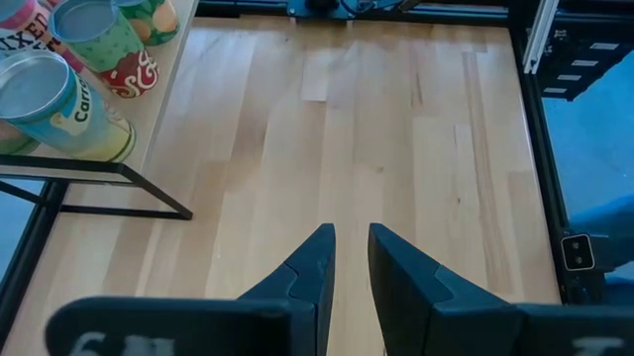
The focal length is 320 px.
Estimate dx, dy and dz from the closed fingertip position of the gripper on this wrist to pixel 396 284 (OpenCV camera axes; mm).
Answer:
(8, 5, -34)

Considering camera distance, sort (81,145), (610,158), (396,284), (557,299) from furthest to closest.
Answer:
(610,158) > (557,299) > (81,145) > (396,284)

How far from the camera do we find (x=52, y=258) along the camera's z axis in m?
0.444

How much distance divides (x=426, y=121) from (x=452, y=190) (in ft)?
0.405

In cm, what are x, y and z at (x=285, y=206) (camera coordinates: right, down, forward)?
(-5.0, 3.6, 47.1)

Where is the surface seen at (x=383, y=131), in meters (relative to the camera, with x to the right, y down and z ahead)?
(0.103, -0.081, 0.517)

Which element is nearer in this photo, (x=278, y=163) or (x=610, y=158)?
(x=278, y=163)

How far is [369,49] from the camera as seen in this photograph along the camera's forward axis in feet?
1.908

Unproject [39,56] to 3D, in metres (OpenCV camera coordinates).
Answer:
(-0.238, -0.106, 0.269)

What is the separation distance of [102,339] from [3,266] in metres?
0.570

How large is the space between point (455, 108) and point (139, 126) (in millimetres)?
466

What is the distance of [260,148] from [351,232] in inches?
7.63

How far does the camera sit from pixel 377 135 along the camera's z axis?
514mm

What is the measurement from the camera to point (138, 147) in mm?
344

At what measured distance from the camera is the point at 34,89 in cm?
25.9

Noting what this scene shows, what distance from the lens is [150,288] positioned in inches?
16.90

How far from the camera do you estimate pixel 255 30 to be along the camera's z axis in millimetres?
603

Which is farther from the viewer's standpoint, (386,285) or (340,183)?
(340,183)

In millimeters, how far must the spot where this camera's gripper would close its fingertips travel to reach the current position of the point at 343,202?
364

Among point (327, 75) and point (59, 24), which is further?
point (327, 75)

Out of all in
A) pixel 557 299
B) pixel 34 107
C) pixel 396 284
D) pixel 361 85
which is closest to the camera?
pixel 396 284

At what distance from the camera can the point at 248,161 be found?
499 mm

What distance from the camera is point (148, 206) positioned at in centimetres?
47.3

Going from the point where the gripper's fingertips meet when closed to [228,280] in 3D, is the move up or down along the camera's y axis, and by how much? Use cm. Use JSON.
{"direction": "down", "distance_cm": 11.5}

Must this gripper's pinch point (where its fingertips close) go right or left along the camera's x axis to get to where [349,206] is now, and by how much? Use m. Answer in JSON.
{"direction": "right", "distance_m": 0.033}

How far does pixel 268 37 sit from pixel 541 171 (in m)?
0.516

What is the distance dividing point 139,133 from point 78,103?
83mm
